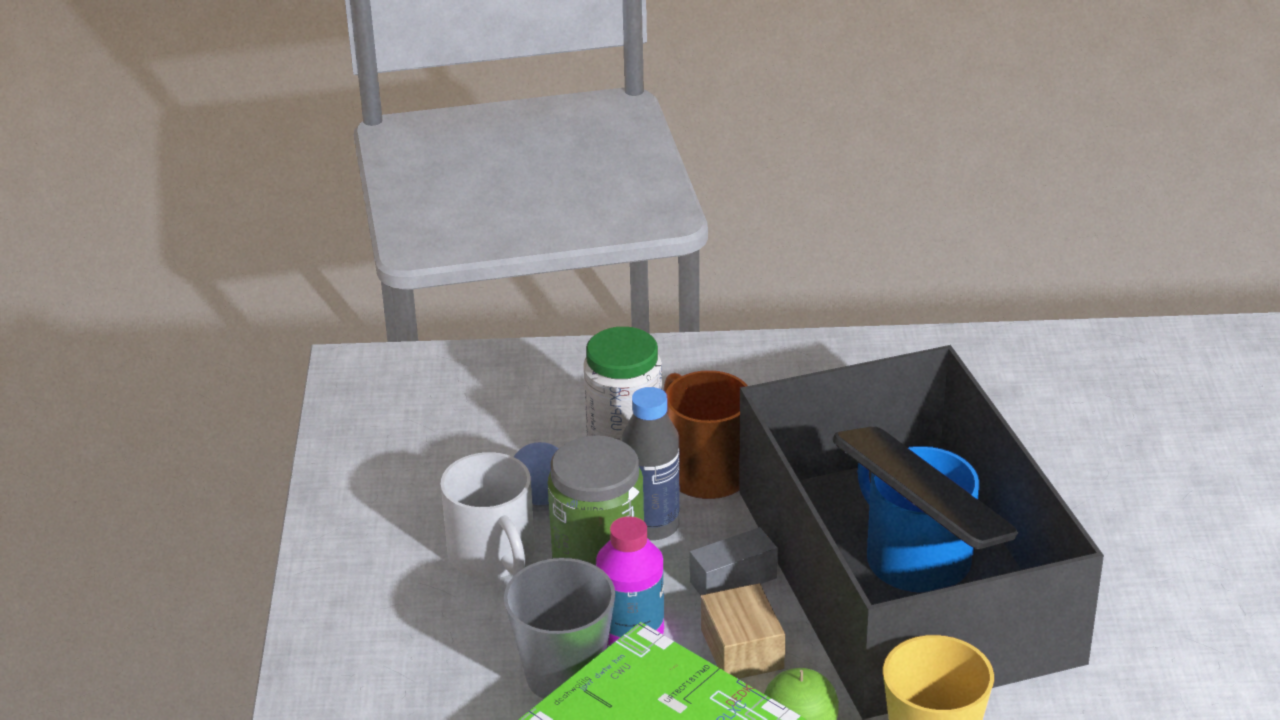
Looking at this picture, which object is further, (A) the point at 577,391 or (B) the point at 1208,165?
(B) the point at 1208,165

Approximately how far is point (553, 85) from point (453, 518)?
7.686ft

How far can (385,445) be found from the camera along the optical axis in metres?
2.05

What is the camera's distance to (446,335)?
3470mm

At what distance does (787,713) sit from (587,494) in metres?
0.26

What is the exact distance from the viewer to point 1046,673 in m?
1.78

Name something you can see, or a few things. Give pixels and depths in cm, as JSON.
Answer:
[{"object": "bottle", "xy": [633, 577], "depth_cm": 177.2}, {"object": "jar", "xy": [591, 494], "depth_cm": 181.4}]

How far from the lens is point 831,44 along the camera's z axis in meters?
4.23

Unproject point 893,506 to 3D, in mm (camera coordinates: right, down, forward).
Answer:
(212, 123, 1823)

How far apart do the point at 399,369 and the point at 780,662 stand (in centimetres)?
55.4

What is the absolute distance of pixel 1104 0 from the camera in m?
4.35

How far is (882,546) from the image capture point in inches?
73.11

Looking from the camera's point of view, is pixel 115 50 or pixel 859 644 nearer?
pixel 859 644

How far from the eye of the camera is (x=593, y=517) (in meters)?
1.82

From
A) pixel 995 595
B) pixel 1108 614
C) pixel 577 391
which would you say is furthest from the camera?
pixel 577 391

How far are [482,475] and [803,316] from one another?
1629mm

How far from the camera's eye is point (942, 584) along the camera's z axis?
73.32 inches

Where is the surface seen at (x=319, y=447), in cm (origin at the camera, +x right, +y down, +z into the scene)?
(-30.2, 8.2, 204.8)
